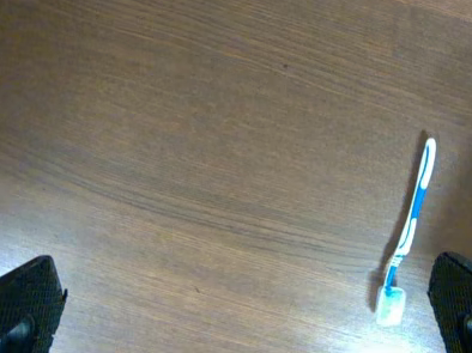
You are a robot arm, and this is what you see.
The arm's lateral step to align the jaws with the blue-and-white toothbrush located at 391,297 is 14.1 centimetres to the right.
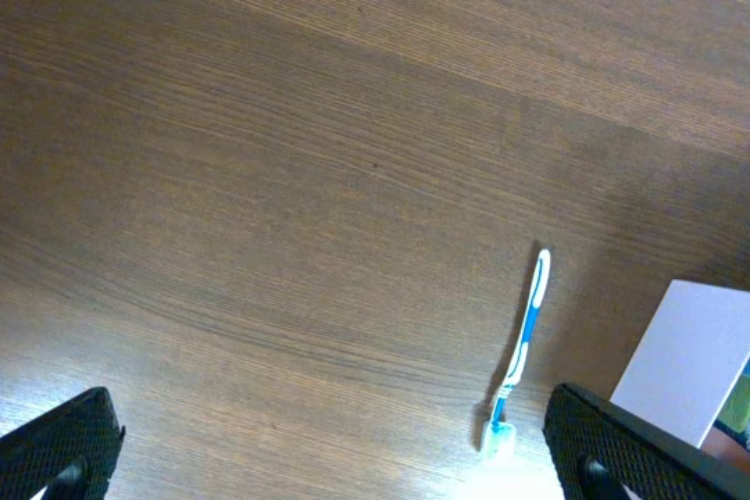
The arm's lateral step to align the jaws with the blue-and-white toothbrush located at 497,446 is 14.0 centimetres to the right.
